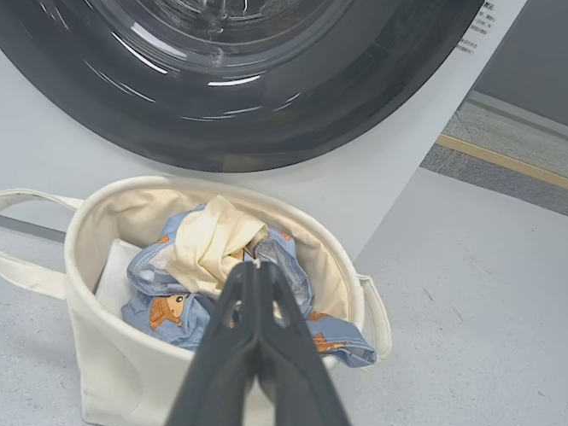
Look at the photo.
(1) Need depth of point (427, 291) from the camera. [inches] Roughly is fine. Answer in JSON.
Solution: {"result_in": 33}
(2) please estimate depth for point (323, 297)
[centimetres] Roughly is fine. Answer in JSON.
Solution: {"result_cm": 49}
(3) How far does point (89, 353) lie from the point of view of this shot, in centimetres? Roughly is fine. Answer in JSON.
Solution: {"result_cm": 38}
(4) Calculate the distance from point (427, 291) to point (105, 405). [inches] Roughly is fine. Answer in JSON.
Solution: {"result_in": 25}
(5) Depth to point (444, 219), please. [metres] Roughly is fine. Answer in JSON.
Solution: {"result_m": 1.07}
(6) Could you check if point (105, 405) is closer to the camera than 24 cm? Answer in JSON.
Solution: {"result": false}
